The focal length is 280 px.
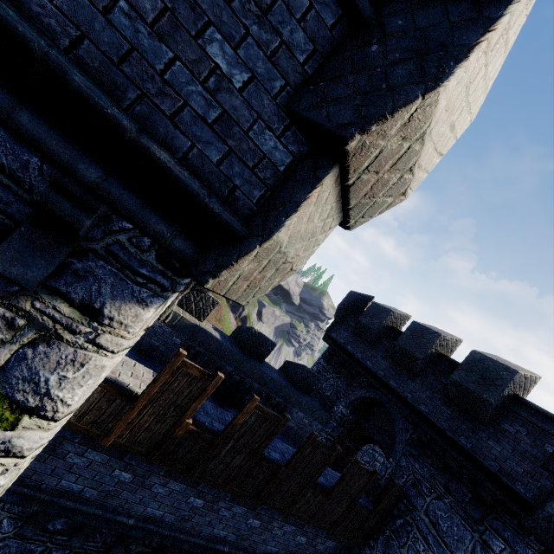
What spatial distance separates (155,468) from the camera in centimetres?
590

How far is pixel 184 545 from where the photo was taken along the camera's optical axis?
264 inches

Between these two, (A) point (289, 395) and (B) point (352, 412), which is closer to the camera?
(A) point (289, 395)

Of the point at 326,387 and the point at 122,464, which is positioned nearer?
the point at 122,464

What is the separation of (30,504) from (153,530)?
2500 mm

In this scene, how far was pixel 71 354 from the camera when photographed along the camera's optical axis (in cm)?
230

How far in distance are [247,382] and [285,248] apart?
9216 millimetres

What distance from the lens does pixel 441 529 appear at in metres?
7.68

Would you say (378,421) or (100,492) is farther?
(378,421)

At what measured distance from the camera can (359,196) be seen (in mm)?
2396

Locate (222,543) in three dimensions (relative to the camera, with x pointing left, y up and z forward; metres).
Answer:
(1.37, -6.73, 7.00)

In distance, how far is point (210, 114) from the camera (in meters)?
1.80

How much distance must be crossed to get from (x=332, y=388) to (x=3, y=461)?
12662 millimetres

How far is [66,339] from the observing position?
2.27 meters

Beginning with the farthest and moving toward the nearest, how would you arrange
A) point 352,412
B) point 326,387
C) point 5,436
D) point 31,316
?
point 326,387 → point 352,412 → point 5,436 → point 31,316

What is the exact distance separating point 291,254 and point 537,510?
29.7 ft

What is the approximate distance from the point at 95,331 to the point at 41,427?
3.36 feet

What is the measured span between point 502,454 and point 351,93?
32.4 feet

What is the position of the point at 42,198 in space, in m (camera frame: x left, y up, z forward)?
(1.45, 0.49, 1.72)

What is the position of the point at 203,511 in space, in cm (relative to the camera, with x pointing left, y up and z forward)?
(174, -556, 658)

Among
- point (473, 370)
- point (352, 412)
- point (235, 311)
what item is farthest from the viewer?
point (235, 311)

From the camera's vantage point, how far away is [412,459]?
30.2 feet

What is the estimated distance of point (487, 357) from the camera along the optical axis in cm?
864
